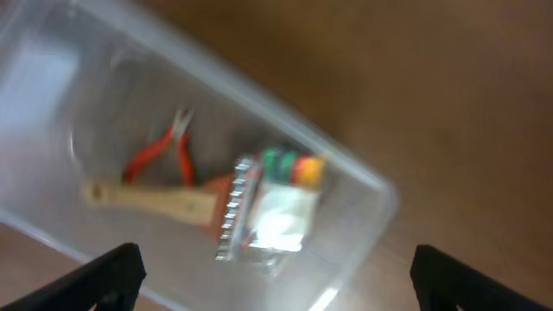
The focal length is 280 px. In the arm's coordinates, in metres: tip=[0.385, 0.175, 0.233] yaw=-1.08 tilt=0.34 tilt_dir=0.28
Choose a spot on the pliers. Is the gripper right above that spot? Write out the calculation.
Pliers: at (177, 133)
Going straight down, the gripper lands at: (260, 165)
Offset right in the image: about -0.096 m
Offset up in the image: about 0.035 m
Image right, in the arm's axes = (cos(yaw), sin(yaw)) = (cos(-1.08), sin(-1.08)) = (0.471, -0.882)
Image up, in the arm's axes = (-sin(yaw), cos(yaw)) = (0.882, 0.471)
Move = offset right * image right + offset up * image up = -0.096 * (0.471, -0.882) + 0.035 * (0.882, 0.471) = (-0.014, 0.101) m
Target = tip + move = (0.385, 0.175) + (-0.014, 0.101) = (0.371, 0.276) m
Length of the move = sqrt((-0.014)^2 + 0.101^2) = 0.102 m
Lined up (within 0.02 m)? 0.102 >= 0.02, so no
